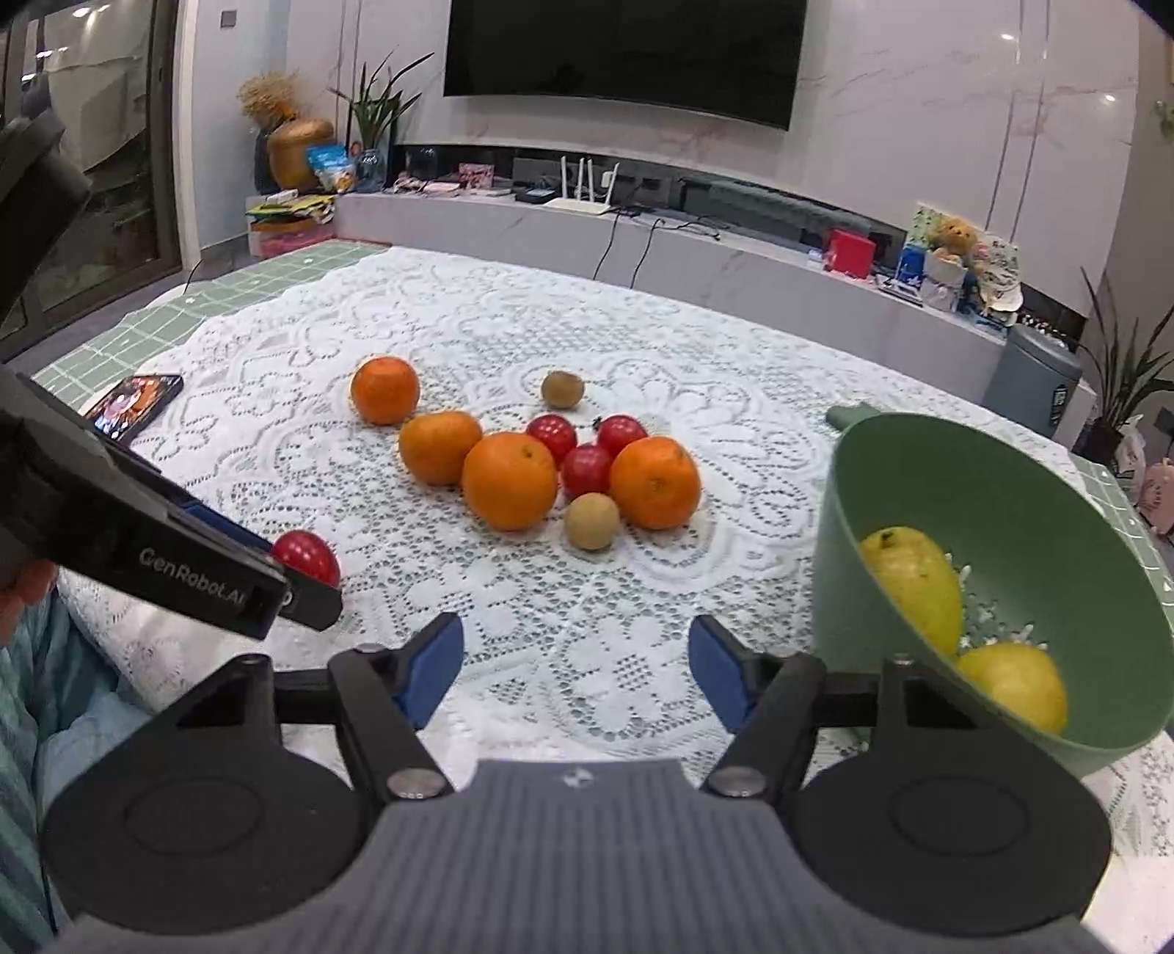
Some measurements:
Quick one: the biggest orange near (511, 475) narrower than 2 cm?
1: No
2: Yes
Answer:
1
To end up at the kiwi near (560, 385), should the potted plant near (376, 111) be nudged left or right?
1: right
2: left
Answer:
1
i need to know: does the potted plant go farther from the camera or closer to the camera when it's moved to the biggest orange near (511, 475)?
1: closer
2: farther
Answer:
1
To get to the kiwi, which way along the depth axis does the potted plant move, closer to the camera or farther from it?
1: closer
2: farther
Answer:
1
The potted plant won't move. To reach it, does the kiwi go up or down in the image?
1: down
2: up
Answer:
2
With respect to the biggest orange near (511, 475), does the potted plant appear down or up in the frame?
1: down
2: up
Answer:
2
